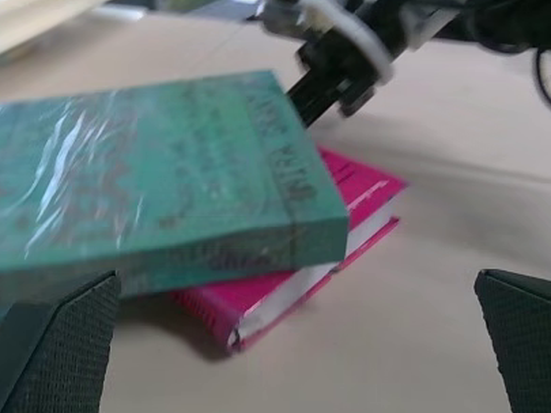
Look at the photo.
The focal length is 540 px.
Q: From where the camera stands, is the surface at column 542, row 216 or the surface at column 324, row 230 closer?
A: the surface at column 324, row 230
Q: Please tell me the depth of the surface at column 240, row 230 as seen from the camera.
A: 24.1 centimetres
Q: I'd like the distance from the camera to the surface at column 279, row 2.
A: 38.5 centimetres
Q: Which one is less deep in the scene, the surface at column 521, row 279 or the surface at column 162, row 141?
A: the surface at column 521, row 279
Q: Find the depth of the surface at column 251, row 378.
A: 23.5 centimetres
